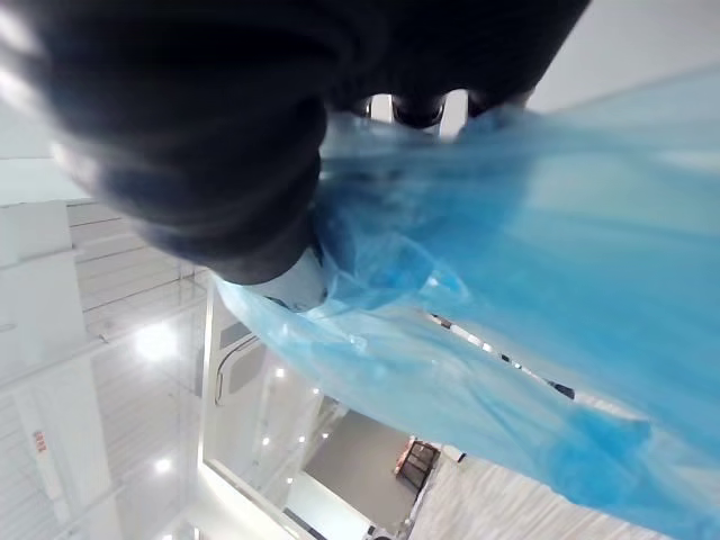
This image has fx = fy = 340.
From the point at (x=448, y=83), how far is the point at (x=368, y=228), in cm?

They're about 3 centimetres apart.

Check which of the point at (x=314, y=311) and the point at (x=448, y=83) is farther from the camera.

The point at (x=314, y=311), it's more distant.

How far does the point at (x=368, y=228) lie from the point of view of this shot, in cm?

Maybe 8 centimetres.

